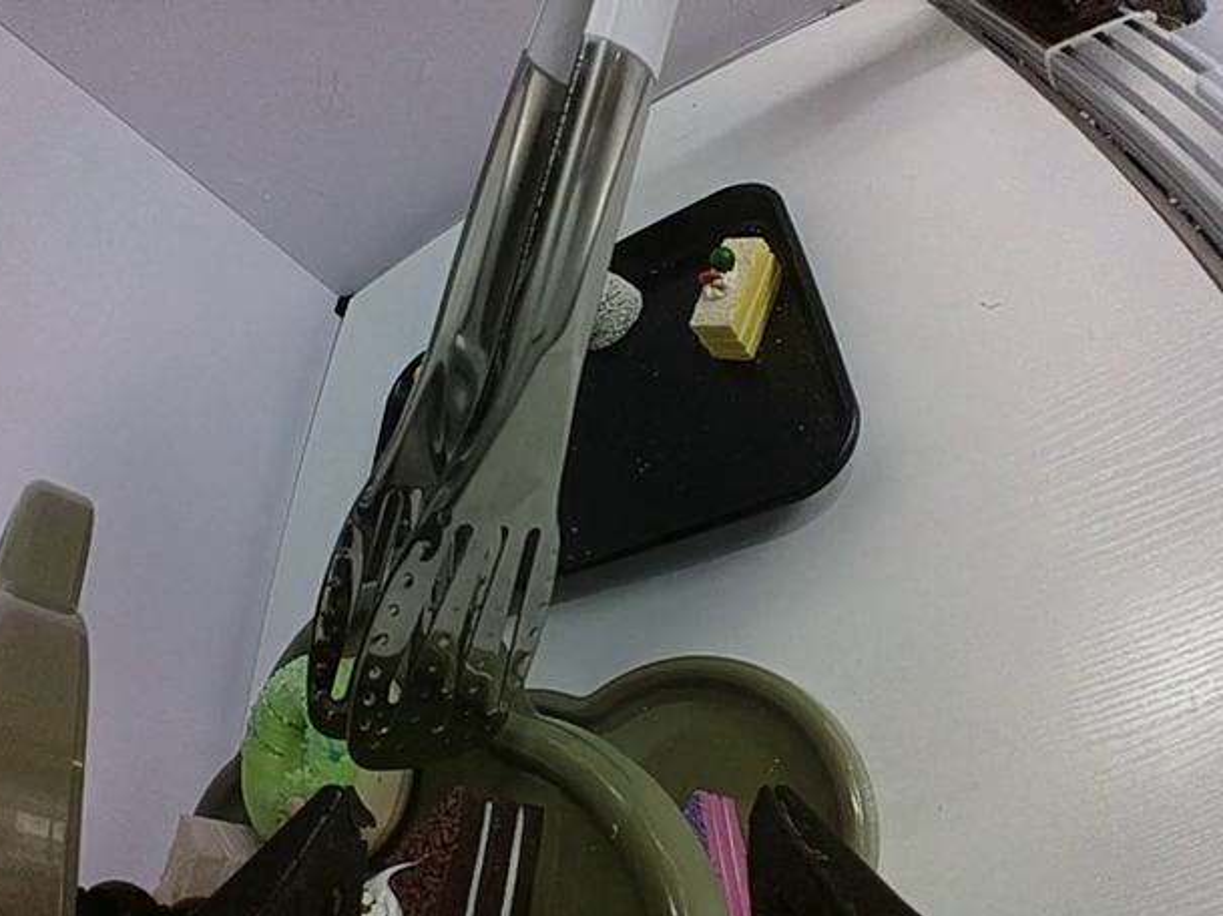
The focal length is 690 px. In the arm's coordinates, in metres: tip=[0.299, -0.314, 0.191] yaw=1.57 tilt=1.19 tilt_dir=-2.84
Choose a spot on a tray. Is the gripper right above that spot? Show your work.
Tray: pixel (689, 440)
Spot straight below the gripper: (693, 844)
Gap right in the image ≈ -0.051 m
Gap up in the image ≈ 0.221 m
Image right, in the arm's axes = (cos(yaw), sin(yaw)) = (cos(1.57), sin(1.57)) = (0.001, 1.000)
Image up, in the arm's axes = (-sin(yaw), cos(yaw)) = (-1.000, 0.001)
Move = gap right · image right + gap up · image up = -0.051 · (0.001, 1.000) + 0.221 · (-1.000, 0.001) = (-0.221, -0.051) m
Target = tip + move = (0.299, -0.314) + (-0.221, -0.051) = (0.078, -0.365) m
Distance to move = √((-0.221)² + (-0.051)²) = 0.227 m
Lined up (within 0.02 m)? 0.227 ≥ 0.02, so no
